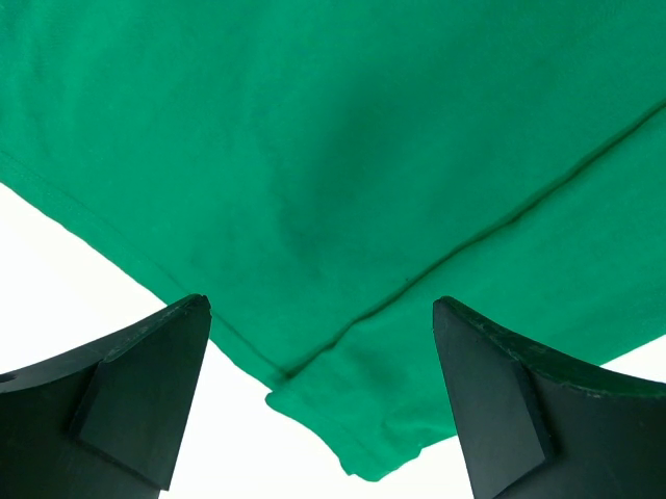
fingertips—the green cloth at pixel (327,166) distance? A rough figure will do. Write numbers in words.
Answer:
Seven centimetres.
